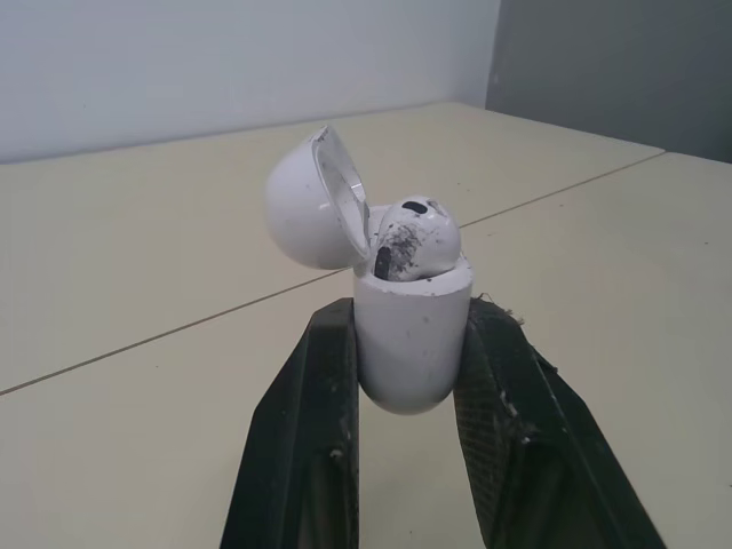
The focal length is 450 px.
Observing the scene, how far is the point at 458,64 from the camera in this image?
33.53 inches

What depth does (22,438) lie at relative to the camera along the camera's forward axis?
7.45 inches

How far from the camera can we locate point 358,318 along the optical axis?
0.078 meters

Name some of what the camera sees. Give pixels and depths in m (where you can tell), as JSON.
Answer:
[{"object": "rounded lid", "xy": [308, 212], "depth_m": 0.067}, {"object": "pale beige counter", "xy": [138, 264]}]

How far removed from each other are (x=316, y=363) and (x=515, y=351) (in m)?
0.031

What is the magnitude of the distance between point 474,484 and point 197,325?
0.215 meters

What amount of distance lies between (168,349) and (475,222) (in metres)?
0.258

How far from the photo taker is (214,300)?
0.910 ft

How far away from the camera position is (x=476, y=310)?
0.265 ft

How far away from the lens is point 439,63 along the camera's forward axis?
2.714ft

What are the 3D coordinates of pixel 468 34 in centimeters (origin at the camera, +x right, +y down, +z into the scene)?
(19.2, -45.0, 83.7)

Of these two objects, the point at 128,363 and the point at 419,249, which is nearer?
the point at 419,249

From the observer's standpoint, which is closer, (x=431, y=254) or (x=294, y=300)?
(x=431, y=254)

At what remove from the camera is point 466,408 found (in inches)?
2.99

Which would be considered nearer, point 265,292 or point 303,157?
point 303,157

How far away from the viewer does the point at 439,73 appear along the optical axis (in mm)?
836

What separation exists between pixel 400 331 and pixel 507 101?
0.925 m

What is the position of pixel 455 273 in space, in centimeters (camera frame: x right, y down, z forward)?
(1.4, 0.0, 7.3)
